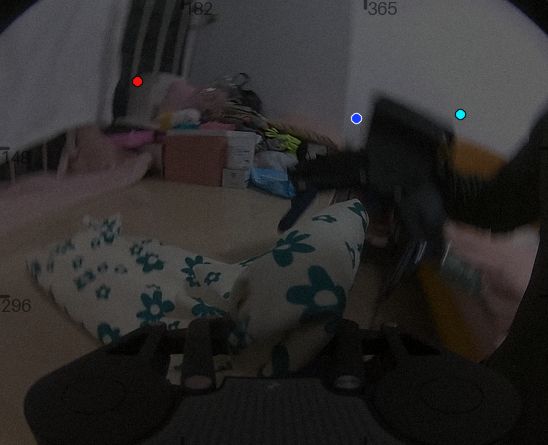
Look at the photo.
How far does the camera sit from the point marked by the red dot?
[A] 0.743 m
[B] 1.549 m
[A] 0.743 m
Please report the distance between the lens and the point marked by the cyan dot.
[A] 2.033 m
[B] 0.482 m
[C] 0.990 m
[C] 0.990 m
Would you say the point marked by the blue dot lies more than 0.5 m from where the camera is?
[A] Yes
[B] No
[A] Yes
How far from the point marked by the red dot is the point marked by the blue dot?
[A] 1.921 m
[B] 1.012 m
[B] 1.012 m
